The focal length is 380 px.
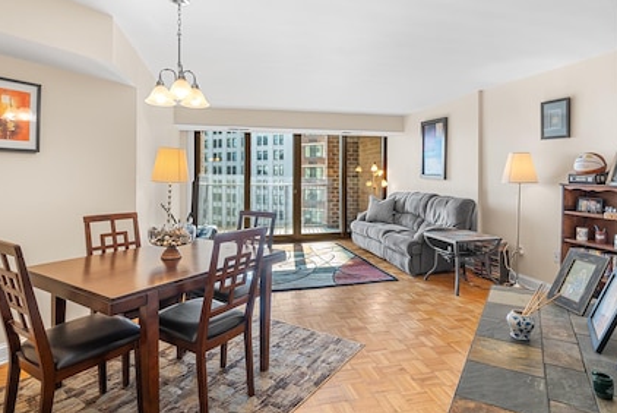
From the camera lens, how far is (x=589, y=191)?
3.57 metres

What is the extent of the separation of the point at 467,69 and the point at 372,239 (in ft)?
9.81

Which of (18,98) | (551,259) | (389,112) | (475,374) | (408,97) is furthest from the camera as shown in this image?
(389,112)

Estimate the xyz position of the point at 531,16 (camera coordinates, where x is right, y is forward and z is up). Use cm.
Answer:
(159, 258, 136)

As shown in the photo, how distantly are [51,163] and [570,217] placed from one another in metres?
4.58

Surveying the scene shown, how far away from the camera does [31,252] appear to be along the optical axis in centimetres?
295

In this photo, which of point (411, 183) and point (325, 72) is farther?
point (411, 183)

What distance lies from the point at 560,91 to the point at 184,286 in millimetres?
4051

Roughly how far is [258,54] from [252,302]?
2.34 m

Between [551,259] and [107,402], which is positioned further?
[551,259]

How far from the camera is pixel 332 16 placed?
104 inches

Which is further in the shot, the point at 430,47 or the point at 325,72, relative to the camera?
the point at 325,72

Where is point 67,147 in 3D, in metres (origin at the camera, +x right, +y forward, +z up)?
(-1.90, 3.07, 0.48)

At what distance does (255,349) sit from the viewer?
3.00 m

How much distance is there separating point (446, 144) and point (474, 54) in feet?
7.67

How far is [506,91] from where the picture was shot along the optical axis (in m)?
4.54

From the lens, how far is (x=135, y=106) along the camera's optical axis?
3.46m

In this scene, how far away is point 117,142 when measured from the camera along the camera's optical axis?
133 inches

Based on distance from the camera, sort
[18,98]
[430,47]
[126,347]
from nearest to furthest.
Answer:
[126,347] → [18,98] → [430,47]

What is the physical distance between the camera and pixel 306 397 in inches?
93.5

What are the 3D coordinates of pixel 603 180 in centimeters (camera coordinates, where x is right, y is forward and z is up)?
(259, 329, 23)

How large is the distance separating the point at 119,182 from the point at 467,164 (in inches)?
170

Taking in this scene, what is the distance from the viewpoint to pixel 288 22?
277cm
